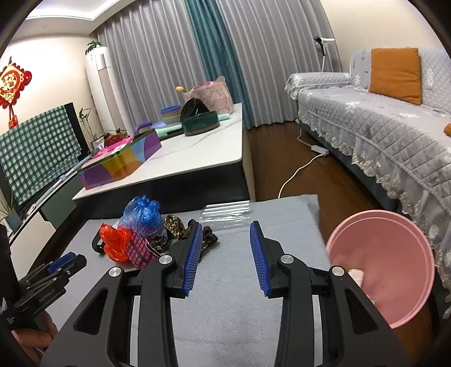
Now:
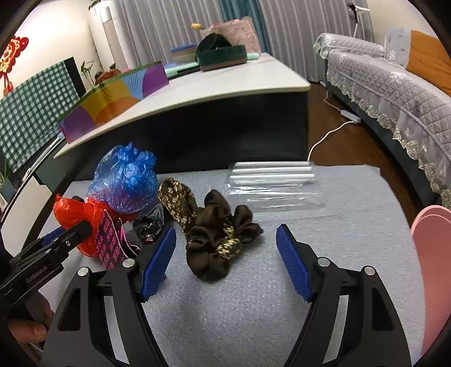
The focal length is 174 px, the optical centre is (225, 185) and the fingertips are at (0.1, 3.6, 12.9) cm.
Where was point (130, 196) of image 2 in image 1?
[146, 226]
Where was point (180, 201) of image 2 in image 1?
[176, 225]
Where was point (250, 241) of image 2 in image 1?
[211, 243]
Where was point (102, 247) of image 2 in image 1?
[133, 253]
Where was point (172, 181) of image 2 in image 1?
[171, 215]
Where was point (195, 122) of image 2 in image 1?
[181, 183]
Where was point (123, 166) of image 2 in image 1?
[141, 209]
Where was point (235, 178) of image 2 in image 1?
[205, 214]
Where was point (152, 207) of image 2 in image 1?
[160, 230]
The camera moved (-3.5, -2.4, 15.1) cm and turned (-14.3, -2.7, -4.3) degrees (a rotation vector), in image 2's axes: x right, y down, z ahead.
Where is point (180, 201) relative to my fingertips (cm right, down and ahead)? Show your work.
In image 1: (176, 225)
Lens distortion: too large to triangulate
Estimated depth ≈ 13.5 cm
Right of the camera = (x - centre x) × depth / focal length = (180 - 225) × 13.5 / 174 = -3.5 cm
Down from the camera = (y - centre y) × depth / focal length = (201 - 185) × 13.5 / 174 = 1.2 cm
Offset = (right, down, depth) - fingertips = (-3.5, 1.2, 13.5) - (0.1, 3.6, 12.9) = (-3.6, -2.4, 0.6) cm
Is that point where the fingertips would close? no
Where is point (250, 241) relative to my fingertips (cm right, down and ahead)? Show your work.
In image 1: (211, 243)
Lens distortion: small
Without the rotation = (211, 243) rotated by (14.3, 2.7, 4.3) degrees = (217, 197)
Shift in y = 197 - 241 = -44 px
Pixels from centre = 197 - 185 = 12 px
Depth = (focal length × move down - pixels from centre × move ahead) / shift = (174 × (-2.4) - 12 × 15.1) / (-44) = (-417.6 - 181.2) / (-44) = -598.8 / (-44) = 13.6 cm
Right of the camera ≈ 2.0 cm
Down from the camera ≈ 4.6 cm
Offset = (right, down, depth) - fingertips = (2.0, 4.6, 13.6) - (0.1, 3.6, 12.9) = (1.9, 1.0, 0.7) cm
Is that point where the fingertips would close? maybe
